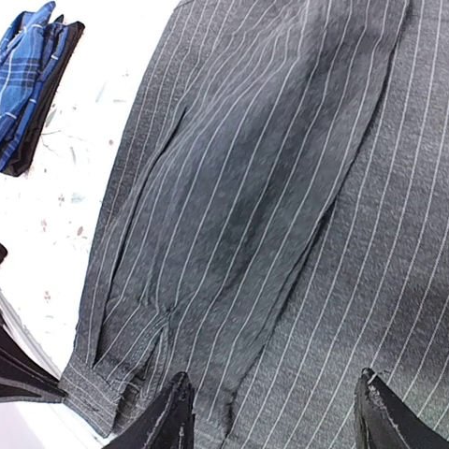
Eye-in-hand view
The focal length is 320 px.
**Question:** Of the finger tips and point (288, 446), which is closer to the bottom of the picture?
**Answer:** point (288, 446)

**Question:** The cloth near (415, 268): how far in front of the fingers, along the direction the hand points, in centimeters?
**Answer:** 6.0

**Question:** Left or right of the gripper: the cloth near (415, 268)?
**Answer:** right

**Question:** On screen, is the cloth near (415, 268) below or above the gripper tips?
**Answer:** above

